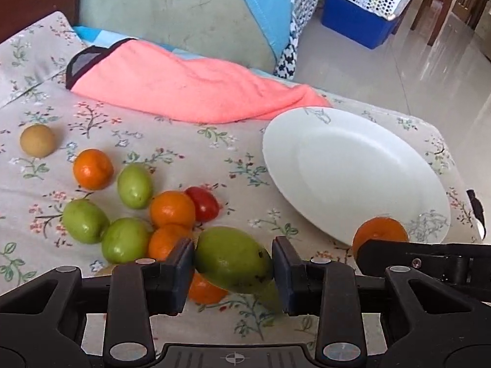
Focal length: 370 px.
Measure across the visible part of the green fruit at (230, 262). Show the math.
True span ~ 2.4 cm
Opposite edges: (214, 284), (251, 237)
Span in the image = sqrt((251 - 214)**2 + (284 - 237)**2) = 60 px
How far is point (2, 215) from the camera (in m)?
0.222
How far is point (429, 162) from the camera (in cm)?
41.3
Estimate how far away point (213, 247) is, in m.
0.138
